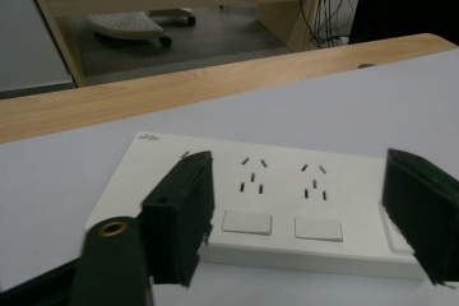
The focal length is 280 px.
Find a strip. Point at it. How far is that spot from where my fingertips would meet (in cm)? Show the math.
Where the fingertips would meet: at (294, 171), depth ≈ 11.4 cm
Strip: at (268, 211), depth ≈ 17.7 cm
Ahead = object depth - fingertip depth = 17.7 - 11.4 = 6.3 cm
Right of the fingertips ≈ -1.1 cm
Down from the fingertips ≈ 3.0 cm
Straight-line distance = √(ahead² + right² + down²) = √(6.3² + (-1.1)² + 3.0²) = 7.1 cm
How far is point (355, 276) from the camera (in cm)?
18.0
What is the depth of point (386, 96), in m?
0.334
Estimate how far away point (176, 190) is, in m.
0.073
